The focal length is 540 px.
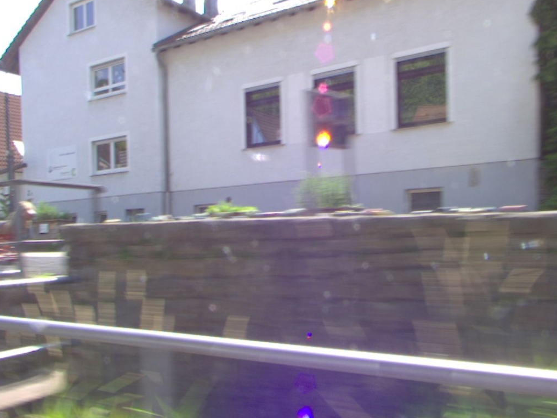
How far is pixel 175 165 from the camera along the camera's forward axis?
738 inches

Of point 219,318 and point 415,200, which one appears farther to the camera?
point 415,200

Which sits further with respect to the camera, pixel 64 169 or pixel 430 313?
pixel 64 169

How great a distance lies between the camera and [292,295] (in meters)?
4.08

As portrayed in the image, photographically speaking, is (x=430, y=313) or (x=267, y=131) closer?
(x=430, y=313)

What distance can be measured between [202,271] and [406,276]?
1574 millimetres

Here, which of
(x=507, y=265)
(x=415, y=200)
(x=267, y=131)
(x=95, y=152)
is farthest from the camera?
(x=267, y=131)

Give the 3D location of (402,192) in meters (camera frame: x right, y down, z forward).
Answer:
(3.23, -0.42, 13.91)

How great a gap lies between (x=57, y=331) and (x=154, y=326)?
5.06ft

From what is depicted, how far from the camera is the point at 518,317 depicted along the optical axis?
145 inches

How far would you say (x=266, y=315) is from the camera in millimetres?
4121

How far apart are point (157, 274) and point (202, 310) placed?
0.46 metres

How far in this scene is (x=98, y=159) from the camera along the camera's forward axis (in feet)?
69.1

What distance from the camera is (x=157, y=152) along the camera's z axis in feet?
61.7

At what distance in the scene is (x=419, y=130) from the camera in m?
13.7

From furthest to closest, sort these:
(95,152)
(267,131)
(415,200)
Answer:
(267,131) > (95,152) > (415,200)

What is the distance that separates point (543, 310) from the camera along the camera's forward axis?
3.71 metres

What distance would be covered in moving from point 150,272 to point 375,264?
1.79 m

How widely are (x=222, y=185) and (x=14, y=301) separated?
12.6 m

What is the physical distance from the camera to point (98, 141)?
2068 centimetres

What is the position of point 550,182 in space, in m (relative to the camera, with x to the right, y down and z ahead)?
(6.13, -0.56, 11.81)

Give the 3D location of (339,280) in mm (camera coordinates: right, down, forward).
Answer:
(457, 512, 3993)

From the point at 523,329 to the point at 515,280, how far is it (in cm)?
35
